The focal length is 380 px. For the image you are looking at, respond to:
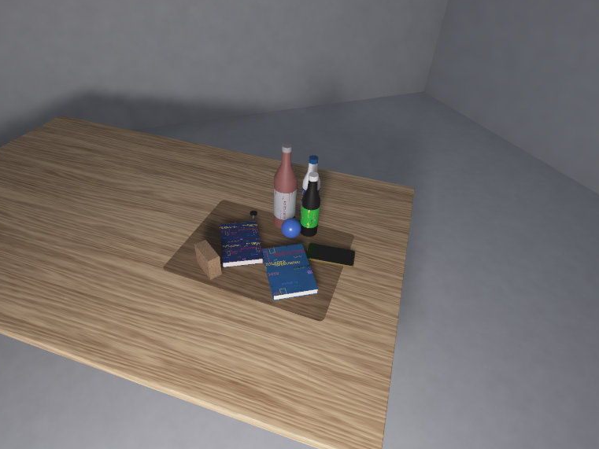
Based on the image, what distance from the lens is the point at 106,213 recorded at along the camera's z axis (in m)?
1.327

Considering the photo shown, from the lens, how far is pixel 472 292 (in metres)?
1.991

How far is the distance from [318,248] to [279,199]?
0.670 feet

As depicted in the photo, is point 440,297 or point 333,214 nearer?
point 333,214

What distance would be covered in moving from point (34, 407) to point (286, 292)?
114.7cm

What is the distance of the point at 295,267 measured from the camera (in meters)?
1.151

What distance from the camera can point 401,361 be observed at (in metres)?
1.669

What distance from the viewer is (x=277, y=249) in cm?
120.6

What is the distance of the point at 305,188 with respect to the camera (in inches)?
50.95

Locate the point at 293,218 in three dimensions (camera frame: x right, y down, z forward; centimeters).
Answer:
(-2.1, -1.8, 125.6)

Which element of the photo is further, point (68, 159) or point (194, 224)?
point (68, 159)

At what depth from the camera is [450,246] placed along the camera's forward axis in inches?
88.76

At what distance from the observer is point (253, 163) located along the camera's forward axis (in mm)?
1627

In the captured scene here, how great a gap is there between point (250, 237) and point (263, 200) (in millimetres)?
239

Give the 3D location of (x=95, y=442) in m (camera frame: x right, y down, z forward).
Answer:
(-0.728, 0.778, 1.356)

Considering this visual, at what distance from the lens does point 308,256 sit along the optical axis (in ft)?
3.960

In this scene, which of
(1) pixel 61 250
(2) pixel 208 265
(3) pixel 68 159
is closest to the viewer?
(2) pixel 208 265

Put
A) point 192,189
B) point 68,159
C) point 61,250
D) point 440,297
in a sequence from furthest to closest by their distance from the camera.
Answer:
point 440,297 → point 68,159 → point 192,189 → point 61,250

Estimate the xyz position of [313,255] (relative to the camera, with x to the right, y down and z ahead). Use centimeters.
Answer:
(4.5, 10.0, 121.1)

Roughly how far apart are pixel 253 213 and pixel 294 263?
29.5 cm

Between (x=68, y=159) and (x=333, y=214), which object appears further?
(x=68, y=159)

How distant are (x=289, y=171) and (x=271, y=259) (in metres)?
0.277

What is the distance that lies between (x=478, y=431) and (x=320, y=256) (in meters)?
0.951
